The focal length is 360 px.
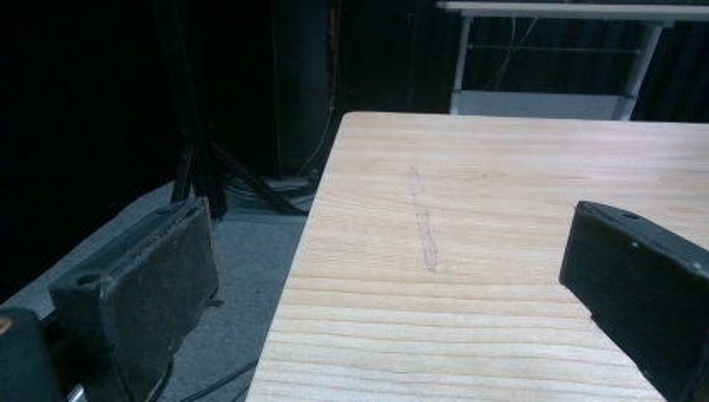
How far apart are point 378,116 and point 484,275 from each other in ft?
1.027

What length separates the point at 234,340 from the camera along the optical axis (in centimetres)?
93.7

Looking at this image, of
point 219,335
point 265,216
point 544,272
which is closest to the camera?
point 544,272

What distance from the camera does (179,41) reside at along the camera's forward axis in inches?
42.91

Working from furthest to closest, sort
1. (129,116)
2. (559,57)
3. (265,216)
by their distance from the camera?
(559,57)
(265,216)
(129,116)

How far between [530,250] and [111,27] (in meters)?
1.292

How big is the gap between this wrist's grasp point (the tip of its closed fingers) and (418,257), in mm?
145

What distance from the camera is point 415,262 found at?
0.246 meters

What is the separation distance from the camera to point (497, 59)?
1.782 meters

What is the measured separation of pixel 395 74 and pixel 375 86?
105 millimetres

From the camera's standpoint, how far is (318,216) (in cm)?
28.9

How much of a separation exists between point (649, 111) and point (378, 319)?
7.864 ft

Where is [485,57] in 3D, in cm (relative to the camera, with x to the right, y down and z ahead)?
(64.5, -70.7, 178.1)

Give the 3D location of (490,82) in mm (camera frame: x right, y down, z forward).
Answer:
(690, -600, 1835)

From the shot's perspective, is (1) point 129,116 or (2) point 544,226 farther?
(1) point 129,116

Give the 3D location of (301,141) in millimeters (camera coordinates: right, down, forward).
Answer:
(-219, -247, 1502)

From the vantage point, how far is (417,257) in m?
0.250

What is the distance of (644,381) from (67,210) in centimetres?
126.9

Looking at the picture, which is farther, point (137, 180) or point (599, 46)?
point (599, 46)

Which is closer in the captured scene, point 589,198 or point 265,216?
point 589,198

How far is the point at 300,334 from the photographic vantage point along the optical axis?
19.6cm

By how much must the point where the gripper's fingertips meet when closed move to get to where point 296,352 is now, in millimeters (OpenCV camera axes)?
(-39, 70, 73)

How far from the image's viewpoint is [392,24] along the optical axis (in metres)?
1.562

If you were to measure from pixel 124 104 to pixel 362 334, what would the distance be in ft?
4.172

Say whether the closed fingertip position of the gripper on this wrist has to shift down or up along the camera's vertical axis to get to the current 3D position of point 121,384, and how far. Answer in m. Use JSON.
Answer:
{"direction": "down", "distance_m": 0.023}

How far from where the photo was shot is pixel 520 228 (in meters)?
0.278

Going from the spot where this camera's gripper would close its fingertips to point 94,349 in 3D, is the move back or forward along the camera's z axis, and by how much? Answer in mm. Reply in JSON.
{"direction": "back", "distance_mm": 55}
